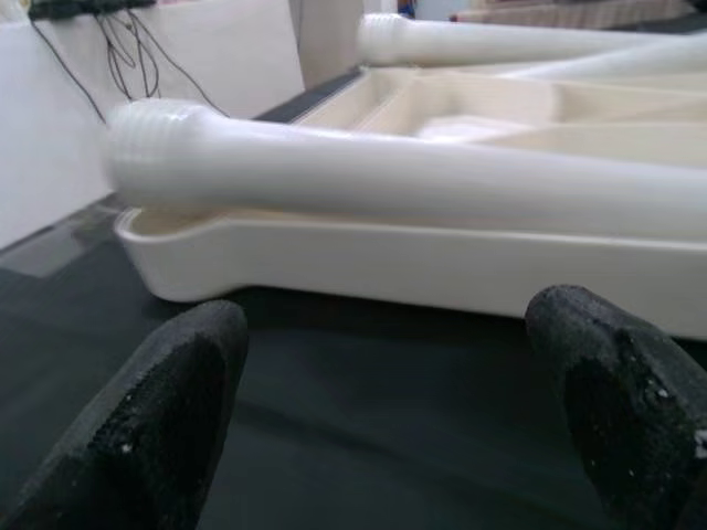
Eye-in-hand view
**How far away from the viewer does the surface at (44, 352) sit? Report lengths in centimeters. Roughly is fine. Say it as you would aloud.**
Nineteen centimetres.

**How far away from the viewer does the surface at (592, 348) sit? Report lengths in centimeters. Roughly is fine. Say it as you would aloud.**
Seven centimetres.

**How far away from the viewer does the surface at (630, 380) sit? Report lengths in centimeters. Roughly is fine. Say it as you would aloud.**
Seven centimetres.

**How far away from the viewer does the surface at (221, 125) sit? Report lengths in centimeters. Roughly is fine. Say it as you would aloud.**
Seventeen centimetres.

**How far away from the viewer does the surface at (40, 297) sit? Report lengths in centimeters. Roughly is fine. Say it as you would aloud.**
Twenty-two centimetres.

**How far away from the viewer does the surface at (619, 495) sit? Report lengths in centimeters. Roughly is fine. Say it as you would aloud.**
Seven centimetres.

**How far does the camera sit from the surface at (422, 485)? Report lengths in centimeters. Roughly is fine. Say it as you would aloud.**
Twelve centimetres.

